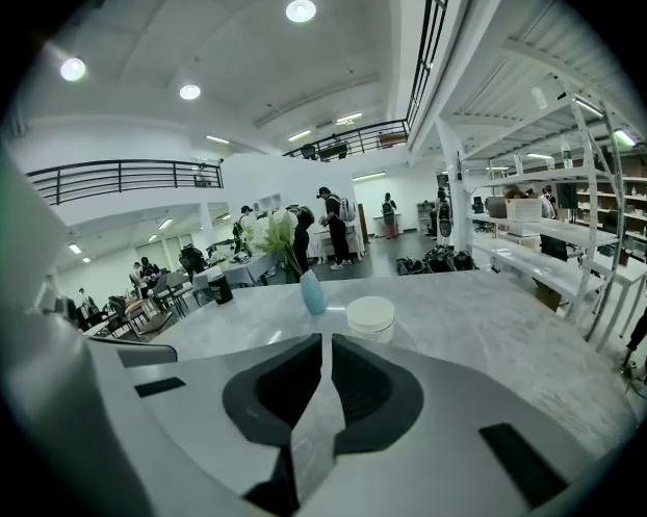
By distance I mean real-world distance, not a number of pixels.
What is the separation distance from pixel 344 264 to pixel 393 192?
10.666 ft

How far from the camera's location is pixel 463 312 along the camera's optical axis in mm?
273

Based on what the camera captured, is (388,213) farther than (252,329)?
Yes

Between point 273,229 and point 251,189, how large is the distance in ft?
14.130

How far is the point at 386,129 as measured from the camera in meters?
3.755

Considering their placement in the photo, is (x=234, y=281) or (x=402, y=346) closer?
(x=402, y=346)

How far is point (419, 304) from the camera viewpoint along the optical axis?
357 millimetres

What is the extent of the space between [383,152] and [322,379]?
5337 millimetres

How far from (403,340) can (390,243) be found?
4112 millimetres

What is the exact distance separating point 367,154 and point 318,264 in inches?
141.42

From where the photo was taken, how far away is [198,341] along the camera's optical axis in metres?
0.366

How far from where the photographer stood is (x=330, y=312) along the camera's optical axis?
1.378ft

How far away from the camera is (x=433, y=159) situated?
12.847 ft

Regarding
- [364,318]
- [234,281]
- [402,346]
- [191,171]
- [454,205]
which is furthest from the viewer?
[191,171]

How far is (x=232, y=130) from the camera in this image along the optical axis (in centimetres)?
426.6

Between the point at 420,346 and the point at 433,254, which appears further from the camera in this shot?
the point at 433,254

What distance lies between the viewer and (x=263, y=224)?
13.94 inches

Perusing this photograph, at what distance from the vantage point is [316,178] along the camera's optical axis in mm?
3442

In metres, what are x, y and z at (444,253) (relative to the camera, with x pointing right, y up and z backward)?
(1.895, 0.085, -2.098)

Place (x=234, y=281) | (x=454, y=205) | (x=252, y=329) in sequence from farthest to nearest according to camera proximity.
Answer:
(x=454, y=205) → (x=234, y=281) → (x=252, y=329)

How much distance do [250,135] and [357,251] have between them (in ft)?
20.005

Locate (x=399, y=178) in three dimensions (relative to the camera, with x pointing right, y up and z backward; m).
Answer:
(2.439, 2.579, -4.433)

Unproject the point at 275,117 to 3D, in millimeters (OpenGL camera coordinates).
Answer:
(-1930, 5577, -4853)
